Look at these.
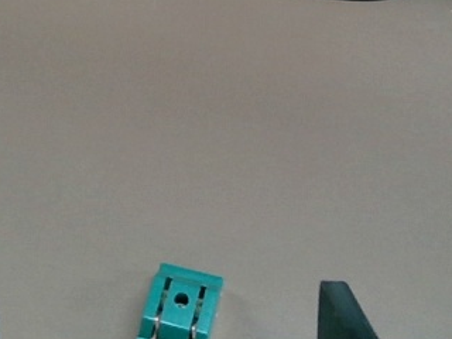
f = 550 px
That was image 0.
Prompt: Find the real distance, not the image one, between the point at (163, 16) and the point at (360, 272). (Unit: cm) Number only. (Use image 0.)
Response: 30.0

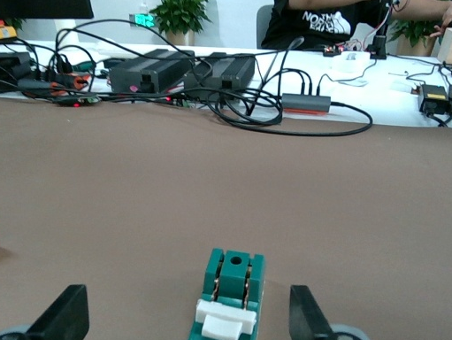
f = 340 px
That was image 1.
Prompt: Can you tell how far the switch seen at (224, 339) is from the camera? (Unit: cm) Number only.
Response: 20.4

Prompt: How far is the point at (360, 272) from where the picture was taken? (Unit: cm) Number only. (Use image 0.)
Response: 40.3

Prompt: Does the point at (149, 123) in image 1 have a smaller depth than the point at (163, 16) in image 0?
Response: no

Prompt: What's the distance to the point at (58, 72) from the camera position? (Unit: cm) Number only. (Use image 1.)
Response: 81.9

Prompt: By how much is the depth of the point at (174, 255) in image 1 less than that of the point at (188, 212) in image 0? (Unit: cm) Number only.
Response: 9.0

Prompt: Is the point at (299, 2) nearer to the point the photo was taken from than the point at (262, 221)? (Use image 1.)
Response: no

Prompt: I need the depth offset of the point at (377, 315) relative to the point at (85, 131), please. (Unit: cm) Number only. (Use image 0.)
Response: -6.1

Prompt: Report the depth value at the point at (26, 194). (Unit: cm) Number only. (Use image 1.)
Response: 41.8

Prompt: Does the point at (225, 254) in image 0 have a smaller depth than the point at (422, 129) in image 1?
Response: yes

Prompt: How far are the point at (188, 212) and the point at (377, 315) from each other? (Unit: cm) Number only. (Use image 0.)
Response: 15.1

